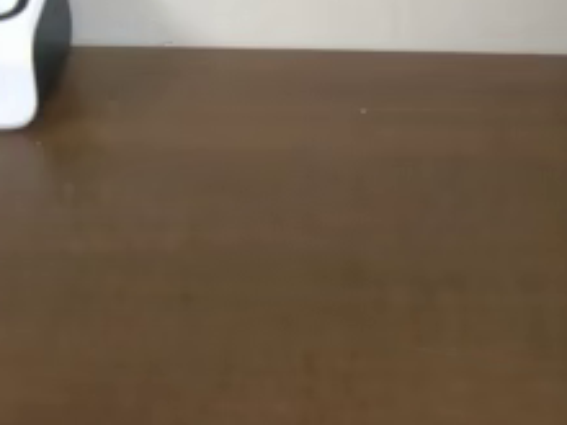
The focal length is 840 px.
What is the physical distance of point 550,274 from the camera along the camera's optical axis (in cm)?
39.2

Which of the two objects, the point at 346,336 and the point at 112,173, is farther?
the point at 112,173

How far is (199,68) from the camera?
23.68 inches

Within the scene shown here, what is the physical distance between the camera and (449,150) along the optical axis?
0.49 meters

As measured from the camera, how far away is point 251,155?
1.627ft

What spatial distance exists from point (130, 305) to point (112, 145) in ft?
0.51

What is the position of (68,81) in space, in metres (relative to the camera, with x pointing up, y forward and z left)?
(0.092, 0.591, 0.147)

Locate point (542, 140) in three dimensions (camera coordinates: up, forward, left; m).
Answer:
(0.044, 0.497, -0.159)

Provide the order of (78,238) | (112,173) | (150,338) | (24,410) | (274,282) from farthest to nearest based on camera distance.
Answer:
(112,173)
(78,238)
(274,282)
(150,338)
(24,410)

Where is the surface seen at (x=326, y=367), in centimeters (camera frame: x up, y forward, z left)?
(-6.3, 35.0, -1.9)

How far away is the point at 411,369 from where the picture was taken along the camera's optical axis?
1.133 ft

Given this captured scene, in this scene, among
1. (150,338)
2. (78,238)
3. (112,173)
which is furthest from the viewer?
(112,173)

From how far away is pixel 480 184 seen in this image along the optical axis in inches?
18.13

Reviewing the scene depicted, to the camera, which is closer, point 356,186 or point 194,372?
point 194,372

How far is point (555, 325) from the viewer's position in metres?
0.36

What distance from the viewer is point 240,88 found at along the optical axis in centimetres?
57.5

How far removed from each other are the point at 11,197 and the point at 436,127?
9.89 inches

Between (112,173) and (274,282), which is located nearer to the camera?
(274,282)

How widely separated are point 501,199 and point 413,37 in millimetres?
204

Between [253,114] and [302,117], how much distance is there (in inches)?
1.26

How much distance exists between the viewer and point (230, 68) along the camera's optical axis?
0.60 metres

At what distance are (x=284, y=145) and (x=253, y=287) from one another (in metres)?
0.14

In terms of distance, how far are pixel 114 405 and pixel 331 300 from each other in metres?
0.10
